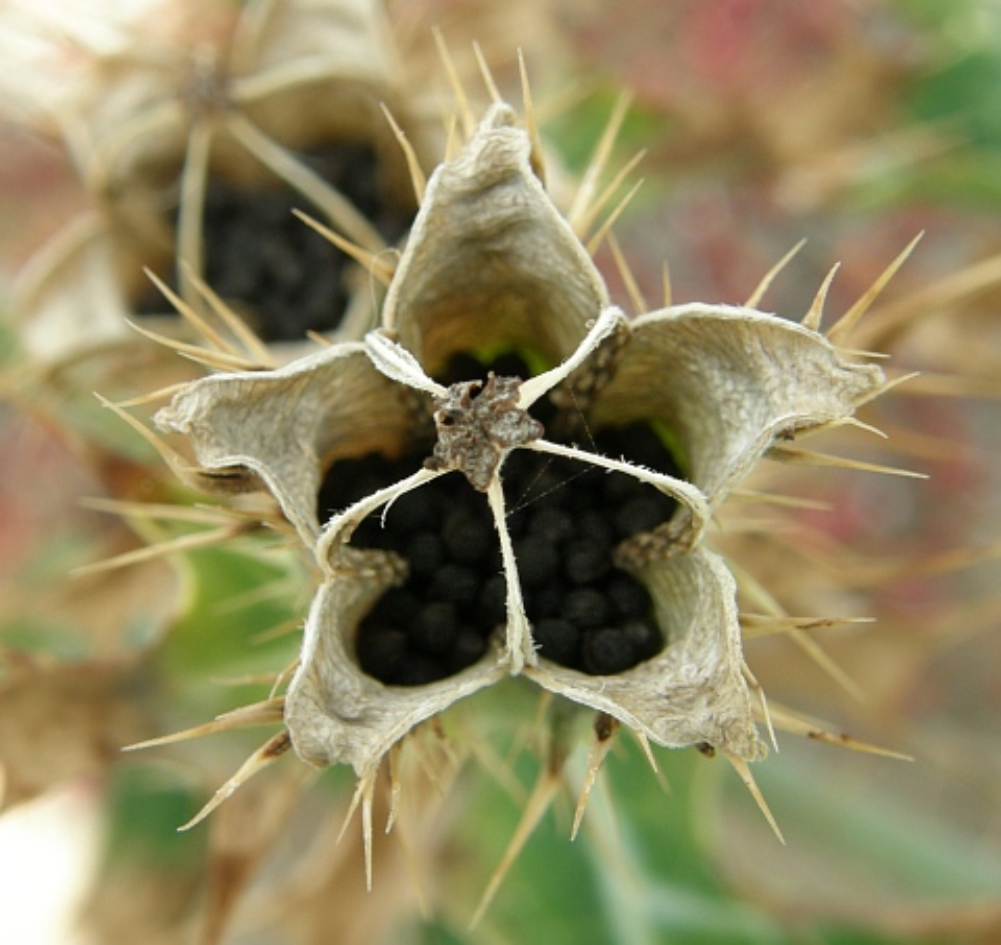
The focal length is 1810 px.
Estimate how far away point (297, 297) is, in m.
0.09
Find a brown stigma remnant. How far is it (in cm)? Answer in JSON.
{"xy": [480, 428], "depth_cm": 5.6}
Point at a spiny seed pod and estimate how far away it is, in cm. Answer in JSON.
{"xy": [476, 459], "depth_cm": 5.6}
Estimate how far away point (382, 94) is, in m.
0.09
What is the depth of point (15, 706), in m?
0.08
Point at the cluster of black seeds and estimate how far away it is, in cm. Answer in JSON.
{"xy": [545, 553], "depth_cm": 6.2}
